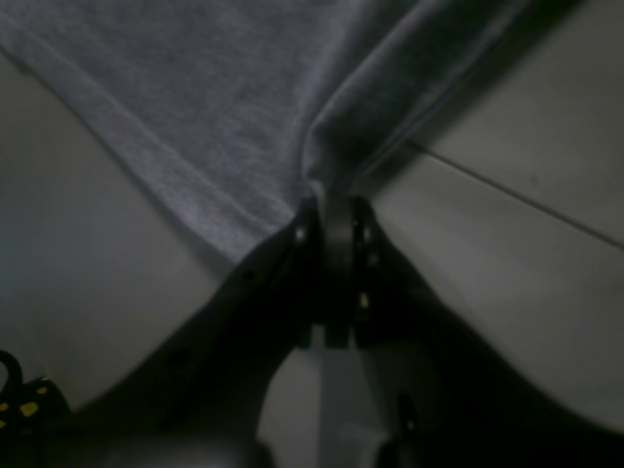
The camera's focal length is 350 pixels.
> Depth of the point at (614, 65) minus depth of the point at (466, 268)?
-2.7 centimeters
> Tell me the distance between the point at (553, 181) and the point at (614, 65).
2.9 centimeters
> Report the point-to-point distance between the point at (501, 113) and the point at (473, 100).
0.8 centimeters
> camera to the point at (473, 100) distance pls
9.6 centimeters
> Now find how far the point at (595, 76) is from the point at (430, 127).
4.1 centimeters
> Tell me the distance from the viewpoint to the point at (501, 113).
9.3 centimeters
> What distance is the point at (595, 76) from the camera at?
8.1 centimeters
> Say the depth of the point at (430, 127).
10.3 centimeters
